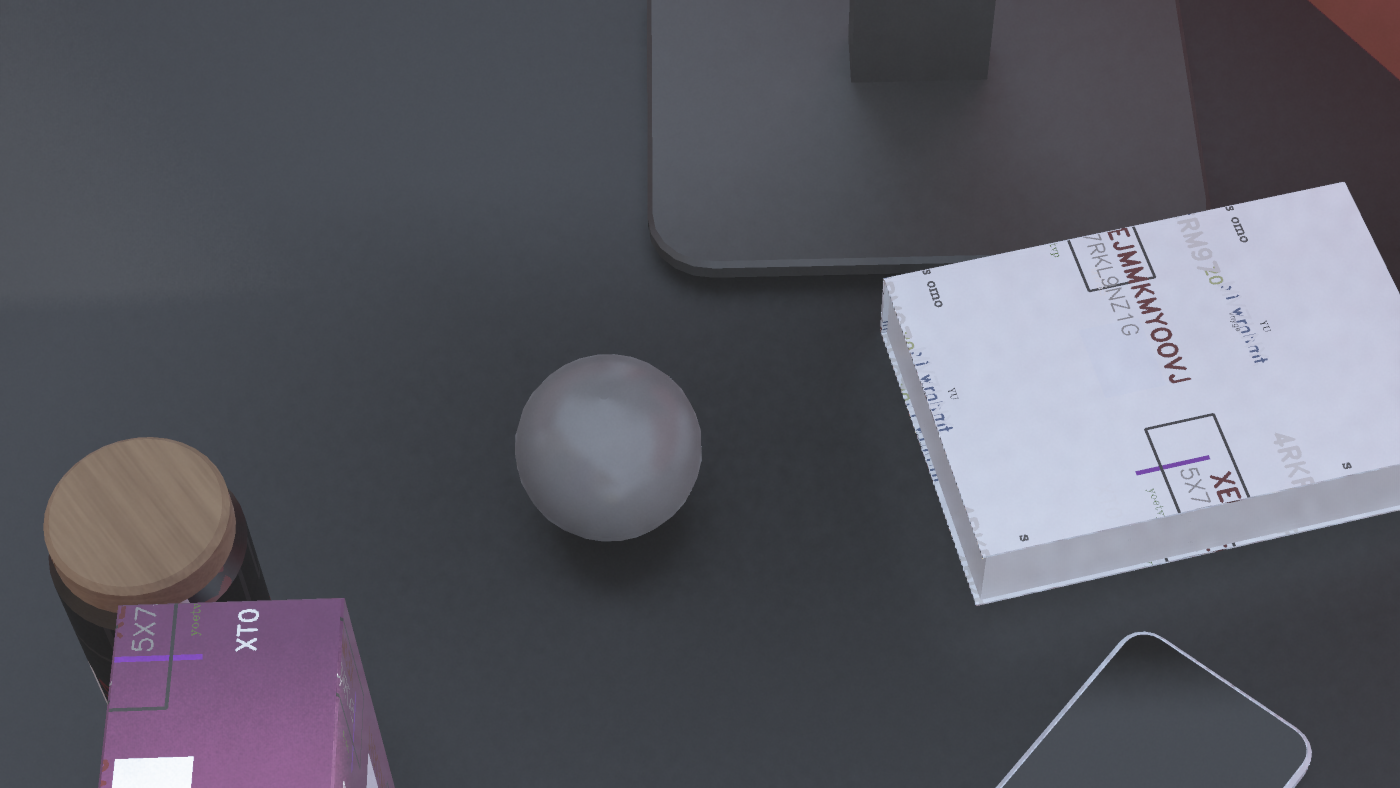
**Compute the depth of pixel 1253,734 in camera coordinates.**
approximately 89.7cm

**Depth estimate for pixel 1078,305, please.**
approximately 96.6cm

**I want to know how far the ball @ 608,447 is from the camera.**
approximately 90.3cm

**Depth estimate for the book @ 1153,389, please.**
approximately 94.5cm

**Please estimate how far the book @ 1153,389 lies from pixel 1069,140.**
approximately 14.0cm

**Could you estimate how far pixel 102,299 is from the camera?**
approximately 101.9cm

